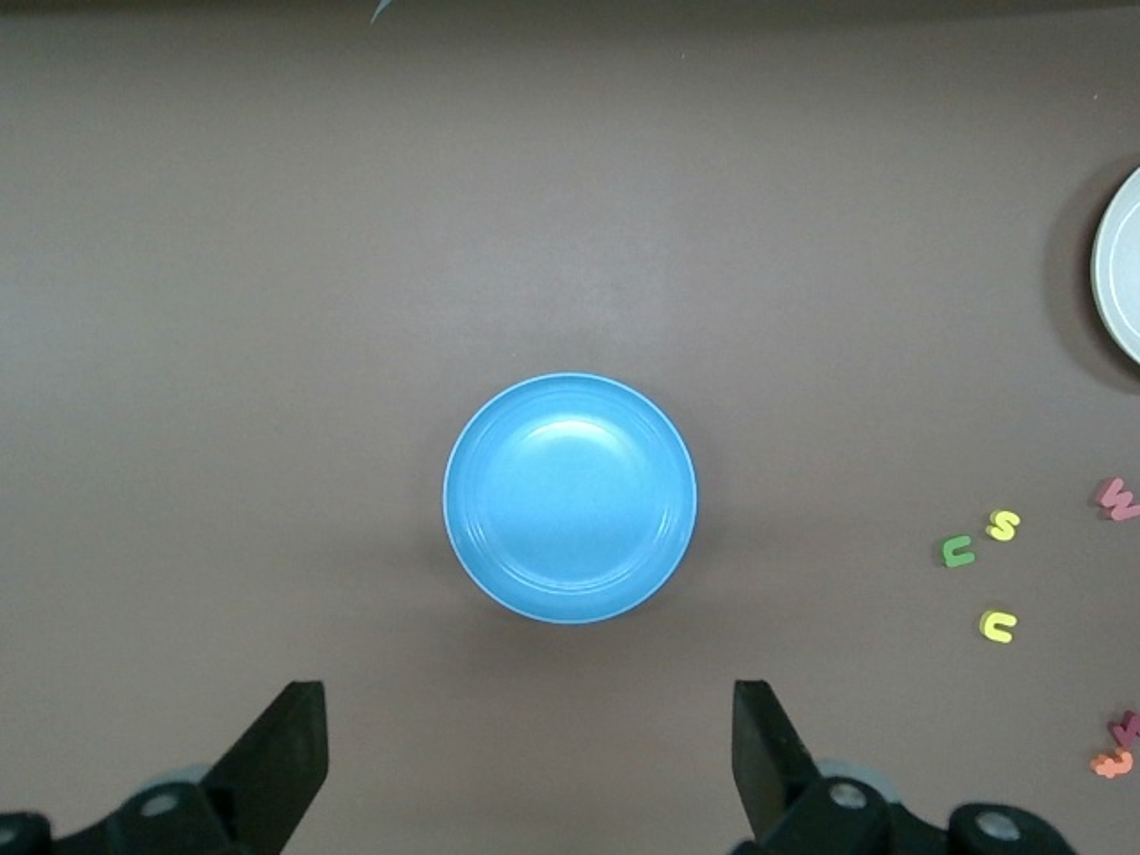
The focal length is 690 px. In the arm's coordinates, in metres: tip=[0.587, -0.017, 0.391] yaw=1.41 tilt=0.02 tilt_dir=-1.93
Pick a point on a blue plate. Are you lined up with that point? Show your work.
Blue plate: at (567, 481)
Going straight down, the gripper lands at: (571, 471)
Error right in the image ≈ -0.004 m
Error up in the image ≈ -0.008 m
Image right, in the arm's axes = (cos(yaw), sin(yaw)) = (cos(1.41), sin(1.41)) = (0.160, 0.987)
Image up, in the arm's axes = (-sin(yaw), cos(yaw)) = (-0.987, 0.160)
Move = error right · image right + error up · image up = -0.004 · (0.160, 0.987) + (-0.008) · (-0.987, 0.160) = (0.007, -0.005) m
Target = tip + move = (0.587, -0.017) + (0.007, -0.005) = (0.594, -0.022) m
Distance to move = √(0.007² + (-0.005)²) = 0.009 m
Lined up (within 0.02 m)? 0.009 < 0.02, so yes
